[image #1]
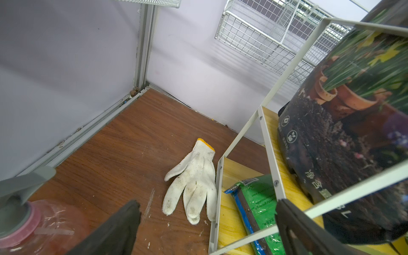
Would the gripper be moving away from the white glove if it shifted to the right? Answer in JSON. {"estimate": true}
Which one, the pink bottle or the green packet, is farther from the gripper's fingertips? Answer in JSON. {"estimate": "green packet"}
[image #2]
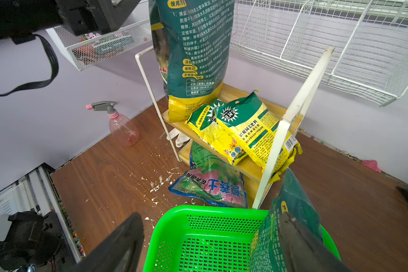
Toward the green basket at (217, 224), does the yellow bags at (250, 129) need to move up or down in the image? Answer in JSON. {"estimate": "down"}
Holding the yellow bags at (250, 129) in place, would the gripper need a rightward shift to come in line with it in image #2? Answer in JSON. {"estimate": true}
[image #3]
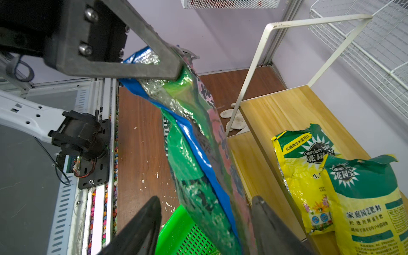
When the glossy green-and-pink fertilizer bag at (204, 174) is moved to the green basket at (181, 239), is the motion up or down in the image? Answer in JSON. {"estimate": "down"}
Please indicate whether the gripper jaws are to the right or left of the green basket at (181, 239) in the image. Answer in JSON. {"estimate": "right"}
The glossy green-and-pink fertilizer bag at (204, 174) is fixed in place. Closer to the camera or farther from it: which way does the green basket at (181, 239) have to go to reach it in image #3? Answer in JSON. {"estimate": "closer"}
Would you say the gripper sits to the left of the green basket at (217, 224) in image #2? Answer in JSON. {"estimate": true}
